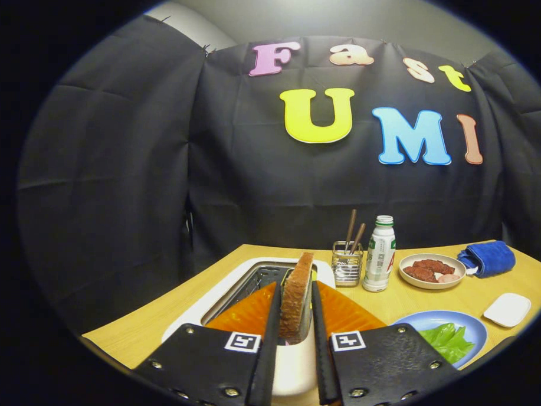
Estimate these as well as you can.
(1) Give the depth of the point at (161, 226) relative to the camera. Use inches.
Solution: 29.6 inches
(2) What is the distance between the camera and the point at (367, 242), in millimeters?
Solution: 720 millimeters
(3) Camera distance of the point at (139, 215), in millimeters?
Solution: 647 millimeters
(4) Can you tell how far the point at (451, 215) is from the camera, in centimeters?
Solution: 60.0 centimeters
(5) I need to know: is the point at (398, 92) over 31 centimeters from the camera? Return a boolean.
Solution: true
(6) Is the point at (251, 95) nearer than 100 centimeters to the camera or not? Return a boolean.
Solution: true
